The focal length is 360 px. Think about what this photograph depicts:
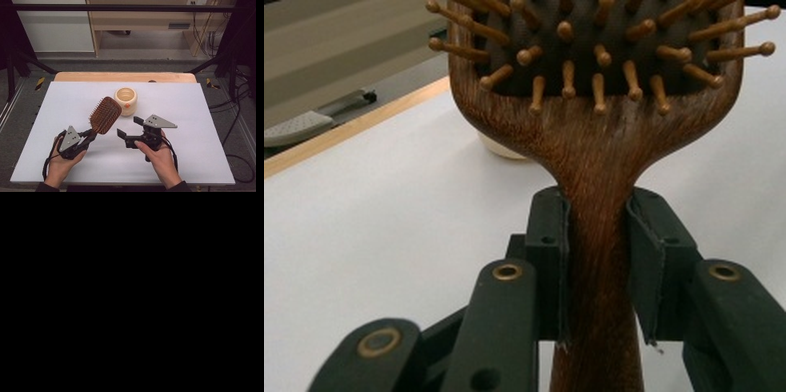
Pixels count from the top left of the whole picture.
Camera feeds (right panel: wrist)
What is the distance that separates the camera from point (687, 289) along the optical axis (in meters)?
0.064

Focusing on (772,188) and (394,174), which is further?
(394,174)

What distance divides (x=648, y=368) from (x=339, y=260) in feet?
0.701

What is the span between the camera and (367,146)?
0.378 meters

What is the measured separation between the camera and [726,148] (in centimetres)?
25.9

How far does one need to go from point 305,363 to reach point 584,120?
0.690 ft

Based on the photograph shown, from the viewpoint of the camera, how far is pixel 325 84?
50.82 inches

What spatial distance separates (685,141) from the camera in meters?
0.082

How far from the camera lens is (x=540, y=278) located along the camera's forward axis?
7.1 cm

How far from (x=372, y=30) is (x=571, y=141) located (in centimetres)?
145.2

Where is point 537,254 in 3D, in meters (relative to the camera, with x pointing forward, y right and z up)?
(0.070, 0.003, -0.011)

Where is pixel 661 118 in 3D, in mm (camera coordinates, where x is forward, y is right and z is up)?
(80, 32, 18)

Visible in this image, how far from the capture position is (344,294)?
23.4 cm

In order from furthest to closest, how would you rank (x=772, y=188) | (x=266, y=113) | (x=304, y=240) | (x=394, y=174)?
(x=266, y=113) > (x=394, y=174) > (x=304, y=240) > (x=772, y=188)

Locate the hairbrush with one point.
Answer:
[597, 155]

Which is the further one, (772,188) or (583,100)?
(772,188)

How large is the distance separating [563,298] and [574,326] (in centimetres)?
1.4

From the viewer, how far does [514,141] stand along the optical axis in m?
0.086
